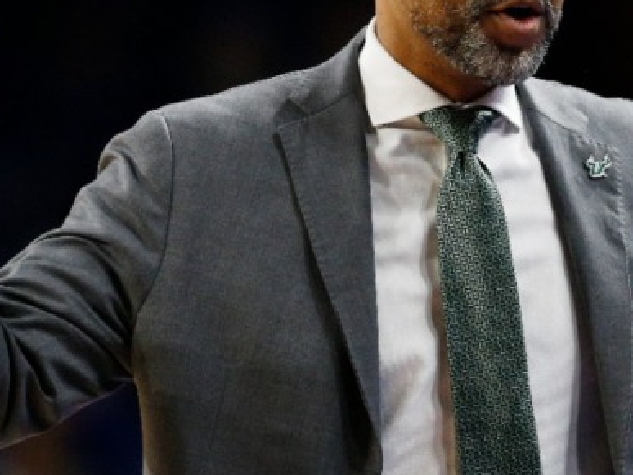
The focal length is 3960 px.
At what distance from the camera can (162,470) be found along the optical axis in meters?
4.86

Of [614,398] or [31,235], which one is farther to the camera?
[31,235]

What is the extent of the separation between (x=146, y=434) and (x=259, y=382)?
6.7 inches

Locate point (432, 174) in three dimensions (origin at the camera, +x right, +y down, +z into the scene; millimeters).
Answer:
(154, -84, 5268)

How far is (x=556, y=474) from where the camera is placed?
16.4 feet

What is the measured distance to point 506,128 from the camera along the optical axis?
5414 millimetres

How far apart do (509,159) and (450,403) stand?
52 centimetres

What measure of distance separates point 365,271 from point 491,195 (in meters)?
0.26

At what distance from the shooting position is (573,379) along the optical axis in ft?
16.7

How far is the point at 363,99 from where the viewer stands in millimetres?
5398

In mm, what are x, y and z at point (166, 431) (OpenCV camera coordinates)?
(-182, 235, 4829)

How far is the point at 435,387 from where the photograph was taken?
196 inches

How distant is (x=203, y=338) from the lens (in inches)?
192

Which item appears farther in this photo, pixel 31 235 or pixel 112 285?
pixel 31 235

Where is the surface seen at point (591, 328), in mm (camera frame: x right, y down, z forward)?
(352, 117, 5072)

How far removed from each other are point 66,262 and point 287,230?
327 mm

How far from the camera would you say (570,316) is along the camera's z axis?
5.14 meters

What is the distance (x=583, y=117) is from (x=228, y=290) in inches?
33.5

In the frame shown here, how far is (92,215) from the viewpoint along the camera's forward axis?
4.98m

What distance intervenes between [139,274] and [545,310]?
0.56 meters

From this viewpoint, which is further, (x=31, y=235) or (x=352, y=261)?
(x=31, y=235)
